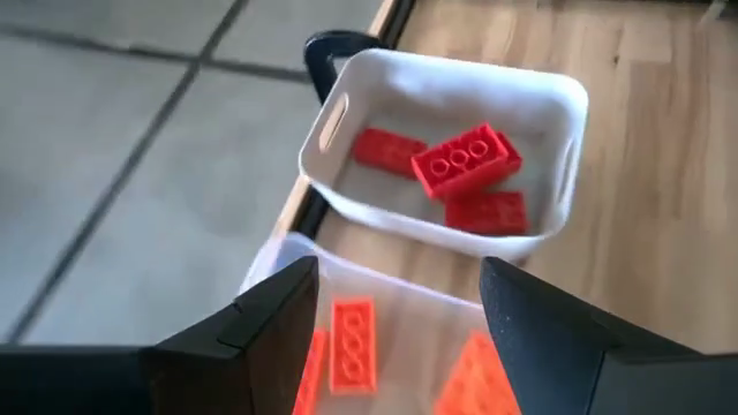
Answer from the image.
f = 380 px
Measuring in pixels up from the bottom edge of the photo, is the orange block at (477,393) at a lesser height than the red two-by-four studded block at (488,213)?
yes

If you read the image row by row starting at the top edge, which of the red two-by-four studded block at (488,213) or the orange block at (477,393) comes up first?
the red two-by-four studded block

